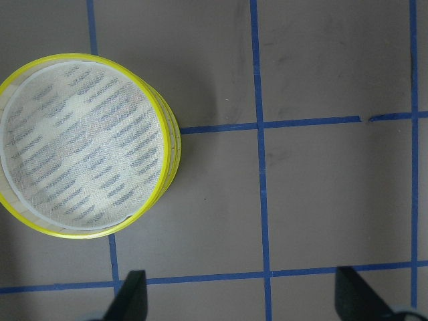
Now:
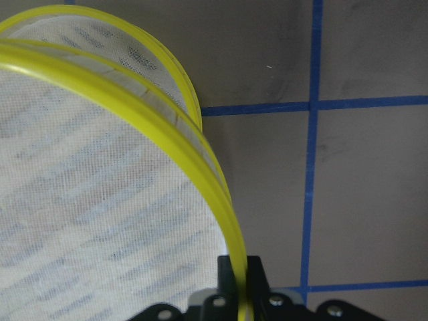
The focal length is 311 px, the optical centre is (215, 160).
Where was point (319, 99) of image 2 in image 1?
[264, 120]
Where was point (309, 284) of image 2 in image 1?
[271, 269]
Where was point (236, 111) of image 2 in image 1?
[206, 130]
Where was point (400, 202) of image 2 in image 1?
[333, 197]
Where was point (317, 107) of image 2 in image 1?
[263, 126]
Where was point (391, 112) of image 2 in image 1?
[315, 128]
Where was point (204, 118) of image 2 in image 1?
[182, 135]
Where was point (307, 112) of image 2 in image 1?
[256, 130]
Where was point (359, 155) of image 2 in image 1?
[297, 160]
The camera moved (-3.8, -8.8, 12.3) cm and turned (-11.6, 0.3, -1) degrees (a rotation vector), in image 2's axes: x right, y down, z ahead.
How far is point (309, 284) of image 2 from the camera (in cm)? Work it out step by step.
Match in image 1: (271, 269)
Lens distortion: small
Corrected for the turn = (271, 269) rotated by (11.6, -0.3, 1) degrees = (265, 203)
Shift in y = 203 - 284 = -81 px
Pixels from centre = 203 - 160 = 43 px
Depth = (focal length * move down - pixels from centre * move ahead) / shift = (311 * (-8.8) - 43 * 12.3) / (-81) = (-2736.8 - 528.9) / (-81) = -3265.7 / (-81) = 40.3 cm
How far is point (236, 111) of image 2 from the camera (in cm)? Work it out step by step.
Match in image 1: (206, 130)
Lens distortion: small
Corrected for the turn = (206, 130) rotated by (11.6, -0.3, 1) degrees = (205, 64)
Shift in y = 64 - 111 = -47 px
Pixels from centre = 64 - 160 = -96 px
Depth = (focal length * move down - pixels from centre * move ahead) / shift = (311 * (-8.8) - (-96) * 12.3) / (-47) = (-2736.8 - (-1180.8)) / (-47) = -1556 / (-47) = 33.1 cm
